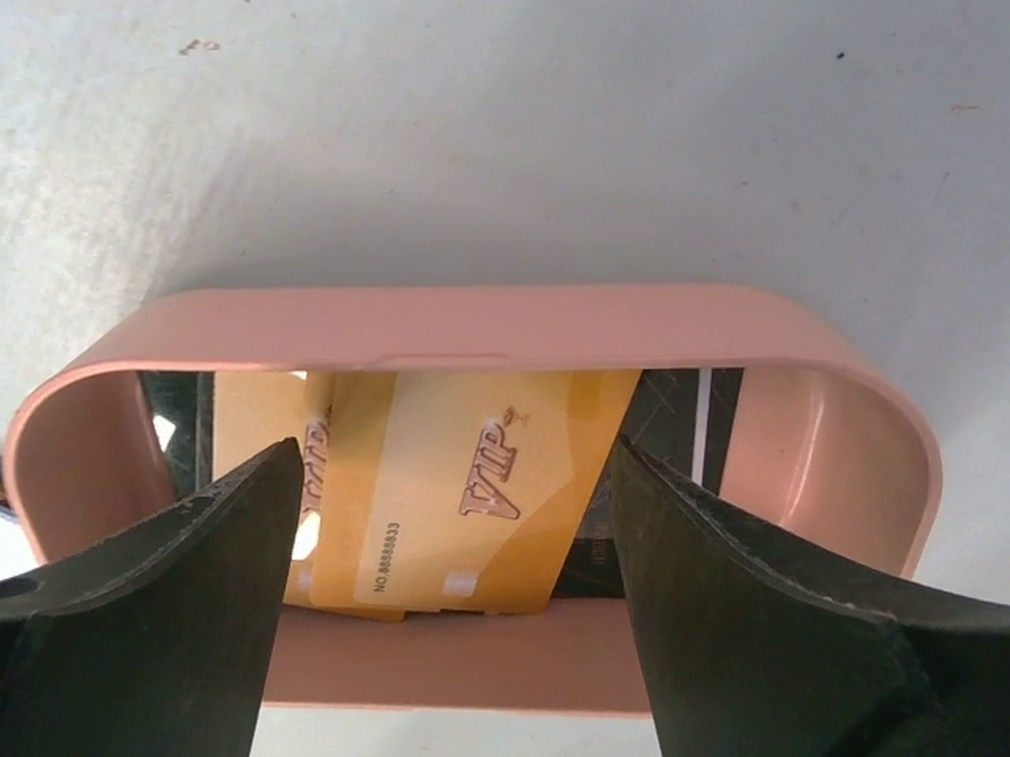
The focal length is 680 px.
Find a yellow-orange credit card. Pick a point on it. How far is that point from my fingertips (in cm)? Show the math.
Where the fingertips would meet: pixel (453, 456), depth ≈ 14.9 cm
Yellow-orange credit card: pixel (466, 450), depth ≈ 16.0 cm
Forward = object depth - fingertip depth = 16.0 - 14.9 = 1.1 cm
Right of the fingertips ≈ 0.3 cm
Down from the fingertips ≈ 0.0 cm
Straight-line distance = √(forward² + right² + down²) = √(1.1² + 0.3² + 0.0²) = 1.1 cm
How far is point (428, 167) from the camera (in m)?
0.146
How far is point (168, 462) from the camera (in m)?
0.172
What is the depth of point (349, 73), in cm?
13.8
